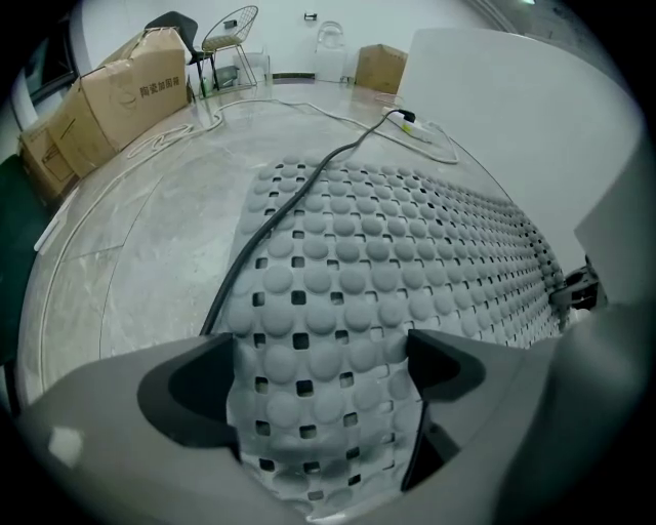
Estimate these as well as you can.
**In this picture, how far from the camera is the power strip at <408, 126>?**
12.7 inches

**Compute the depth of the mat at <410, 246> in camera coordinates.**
5.6 inches

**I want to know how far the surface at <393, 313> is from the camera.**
4.4 inches

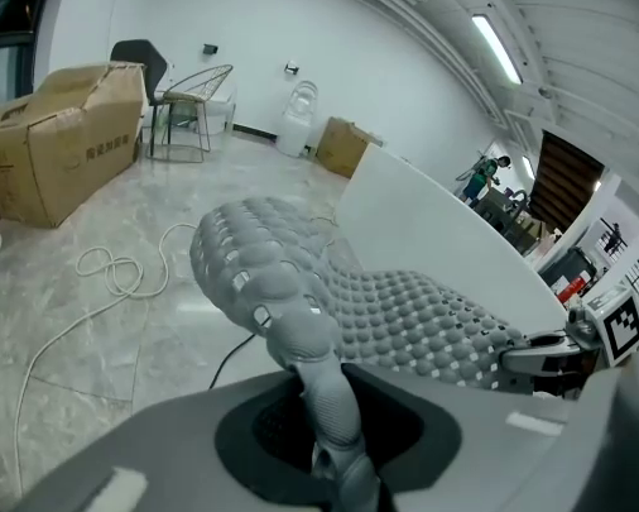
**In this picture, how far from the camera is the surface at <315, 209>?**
53.8 inches

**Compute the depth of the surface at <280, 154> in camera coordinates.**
84.8 inches

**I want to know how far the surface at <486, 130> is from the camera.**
117.2 inches

